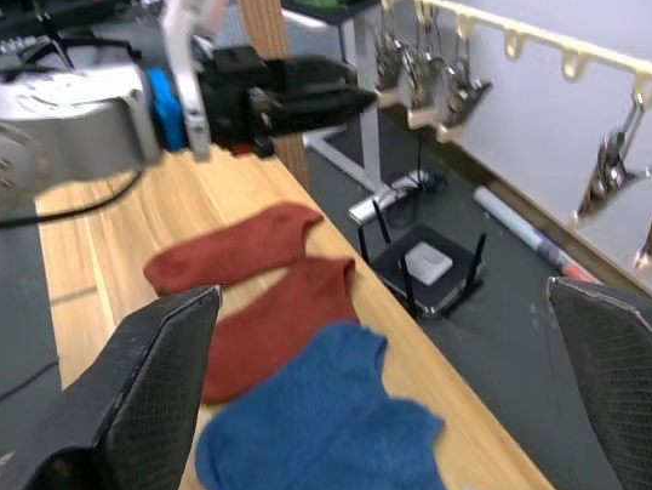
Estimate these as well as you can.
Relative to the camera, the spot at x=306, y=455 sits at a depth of 13.4 inches.
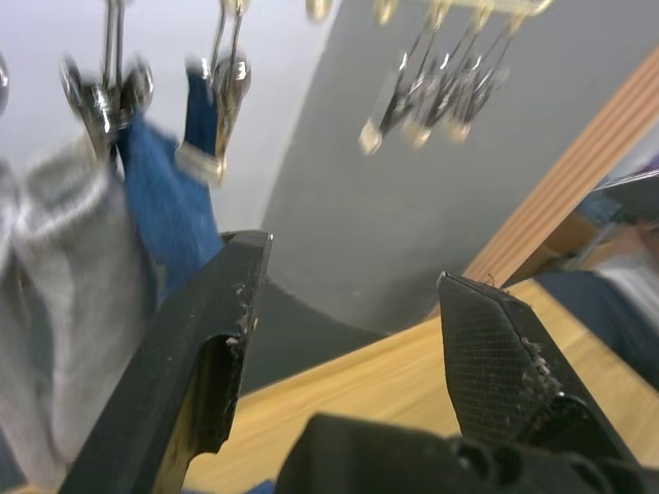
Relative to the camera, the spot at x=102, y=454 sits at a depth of 2.0 inches.
